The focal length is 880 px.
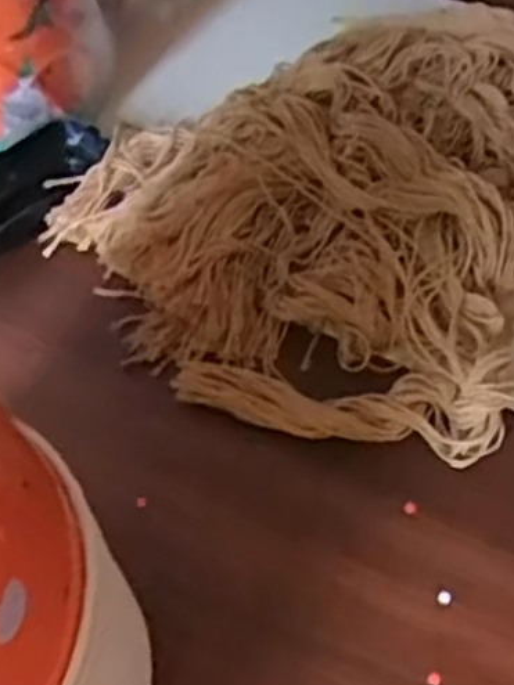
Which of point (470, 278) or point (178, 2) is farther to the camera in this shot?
point (178, 2)

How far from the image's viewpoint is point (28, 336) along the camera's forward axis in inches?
19.65

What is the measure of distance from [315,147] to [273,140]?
0.03 m

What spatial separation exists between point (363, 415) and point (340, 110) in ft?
0.68

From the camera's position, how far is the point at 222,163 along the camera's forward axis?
510 millimetres

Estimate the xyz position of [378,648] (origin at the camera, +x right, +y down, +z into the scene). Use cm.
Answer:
(5.4, 13.4, 38.3)

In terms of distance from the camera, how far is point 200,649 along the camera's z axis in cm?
39.0

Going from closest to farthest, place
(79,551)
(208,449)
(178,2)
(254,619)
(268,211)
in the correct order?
(79,551) < (254,619) < (208,449) < (268,211) < (178,2)

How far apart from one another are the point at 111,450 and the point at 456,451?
0.17 metres

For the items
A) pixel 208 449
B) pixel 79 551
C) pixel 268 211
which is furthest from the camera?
pixel 268 211

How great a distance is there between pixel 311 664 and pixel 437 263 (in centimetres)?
21.4

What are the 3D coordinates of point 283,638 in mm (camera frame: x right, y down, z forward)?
(12, 130, 389)

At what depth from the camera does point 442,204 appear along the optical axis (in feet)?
1.54

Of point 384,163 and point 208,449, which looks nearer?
point 208,449

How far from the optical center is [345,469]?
0.44 metres

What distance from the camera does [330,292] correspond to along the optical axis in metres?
0.47

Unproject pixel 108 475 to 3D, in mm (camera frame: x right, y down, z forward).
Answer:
(-71, 65, 441)

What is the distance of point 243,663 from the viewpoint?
0.38 m

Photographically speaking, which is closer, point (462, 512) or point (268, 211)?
point (462, 512)

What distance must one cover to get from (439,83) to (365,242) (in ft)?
0.50

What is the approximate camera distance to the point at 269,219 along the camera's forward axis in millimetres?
496

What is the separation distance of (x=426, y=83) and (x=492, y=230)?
13.6cm

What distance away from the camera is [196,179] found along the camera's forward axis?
51.9cm
